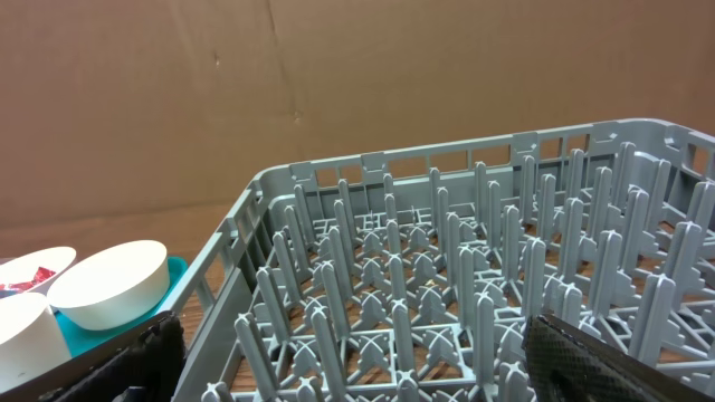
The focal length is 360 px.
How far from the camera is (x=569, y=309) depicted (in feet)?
0.73

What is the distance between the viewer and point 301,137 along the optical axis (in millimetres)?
603

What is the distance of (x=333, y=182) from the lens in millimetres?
494

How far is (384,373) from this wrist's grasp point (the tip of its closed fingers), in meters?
0.22

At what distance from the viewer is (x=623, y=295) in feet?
0.99

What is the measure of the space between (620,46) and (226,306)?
2.027 ft

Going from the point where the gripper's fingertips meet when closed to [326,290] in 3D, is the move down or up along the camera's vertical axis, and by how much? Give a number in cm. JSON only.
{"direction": "down", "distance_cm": 3.7}

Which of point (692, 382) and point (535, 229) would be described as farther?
point (535, 229)

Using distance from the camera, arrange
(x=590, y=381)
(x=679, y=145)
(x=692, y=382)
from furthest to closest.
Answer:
(x=679, y=145)
(x=692, y=382)
(x=590, y=381)

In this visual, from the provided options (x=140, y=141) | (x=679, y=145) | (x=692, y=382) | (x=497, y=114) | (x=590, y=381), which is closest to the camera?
(x=590, y=381)

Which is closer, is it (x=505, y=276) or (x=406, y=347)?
(x=406, y=347)

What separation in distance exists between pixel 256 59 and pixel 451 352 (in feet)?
1.61

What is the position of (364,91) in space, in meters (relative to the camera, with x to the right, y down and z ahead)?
(0.016, -0.168, 0.564)

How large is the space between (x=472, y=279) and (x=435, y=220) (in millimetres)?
176

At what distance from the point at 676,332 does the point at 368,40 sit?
0.48m

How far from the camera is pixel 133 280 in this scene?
38.3 centimetres

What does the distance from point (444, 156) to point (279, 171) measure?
219mm

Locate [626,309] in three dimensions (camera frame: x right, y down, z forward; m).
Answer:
(0.221, 0.090, 0.291)

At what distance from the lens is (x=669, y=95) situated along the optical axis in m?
0.54

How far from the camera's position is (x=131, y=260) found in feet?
1.38

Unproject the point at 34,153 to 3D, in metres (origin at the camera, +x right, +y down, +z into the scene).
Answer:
(-0.585, -0.083, 0.656)

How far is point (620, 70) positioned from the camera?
1.732 feet

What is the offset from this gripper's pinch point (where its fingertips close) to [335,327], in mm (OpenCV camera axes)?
(-16, 74, 212)

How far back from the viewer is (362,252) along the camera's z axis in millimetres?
421

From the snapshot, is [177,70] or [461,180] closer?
[461,180]

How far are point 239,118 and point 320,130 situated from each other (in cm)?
13.4

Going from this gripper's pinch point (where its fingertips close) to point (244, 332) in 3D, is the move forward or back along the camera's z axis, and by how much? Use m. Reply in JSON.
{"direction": "forward", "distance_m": 0.147}
